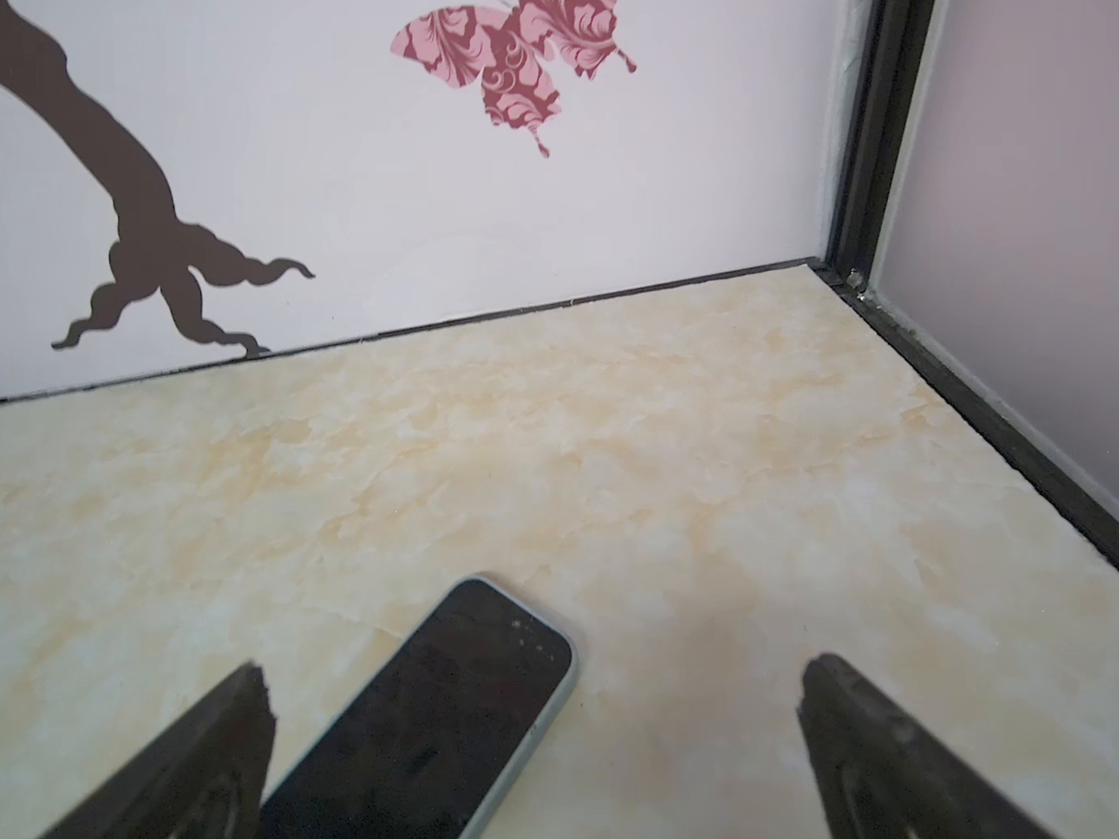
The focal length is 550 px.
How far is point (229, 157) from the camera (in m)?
0.450
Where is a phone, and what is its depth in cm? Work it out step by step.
Location: (381, 806)
Endpoints: (344, 709), (484, 824)
Size in the image = √((484 - 344)² + (824 - 709)²) = 181 px
Real size ≈ 7.5 cm
Depth = focal length · real size / size in the image = 550 · 7.5 / 181 = 22.8 cm
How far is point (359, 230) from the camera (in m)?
0.487
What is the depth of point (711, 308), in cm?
44.5
